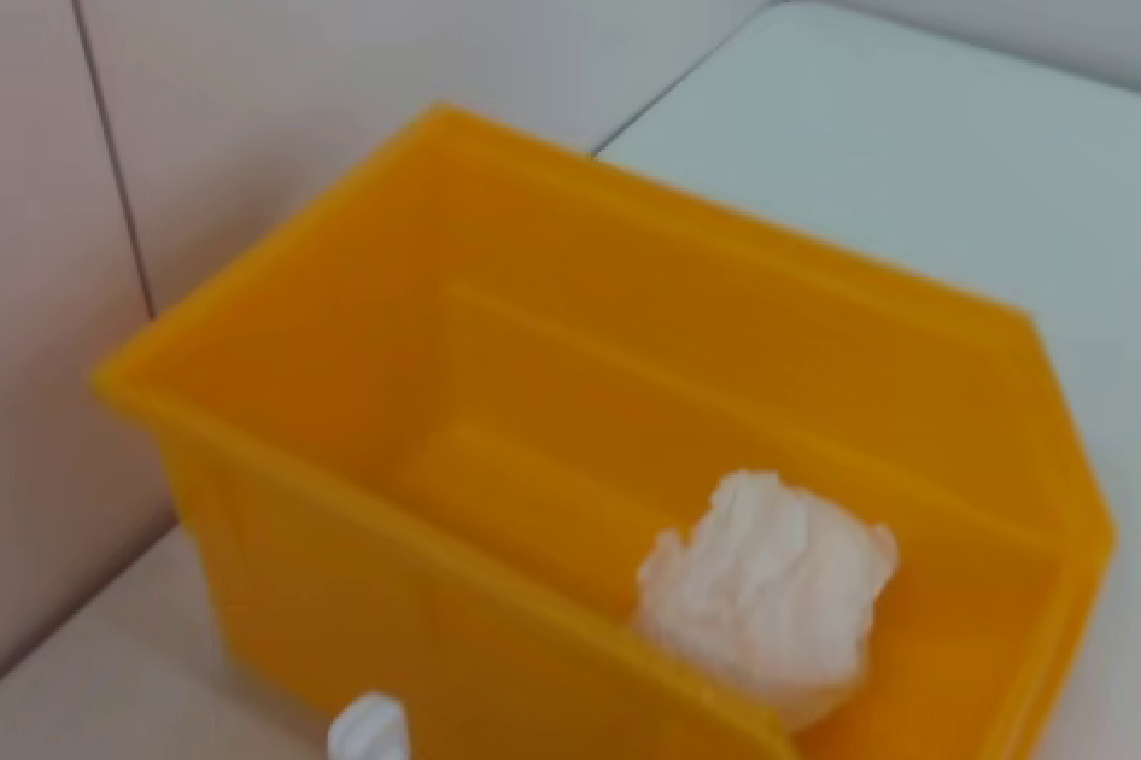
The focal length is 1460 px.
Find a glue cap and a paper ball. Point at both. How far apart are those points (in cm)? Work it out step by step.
Glue cap: at (370, 749), depth ≈ 26.3 cm
Paper ball: at (768, 594), depth ≈ 36.9 cm
Difference in the image plane ≈ 8.5 cm
Depth difference = 36.9 − 26.3 = 10.6 cm
Straight-line distance = √(difference in the image plane² + depth difference²) = √(8.5² + 10.6²) = 13.6 cm
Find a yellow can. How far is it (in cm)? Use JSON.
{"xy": [536, 382], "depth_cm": 45.5}
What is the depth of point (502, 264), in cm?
43.8
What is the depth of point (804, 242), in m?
0.38
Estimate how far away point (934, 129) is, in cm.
62.0
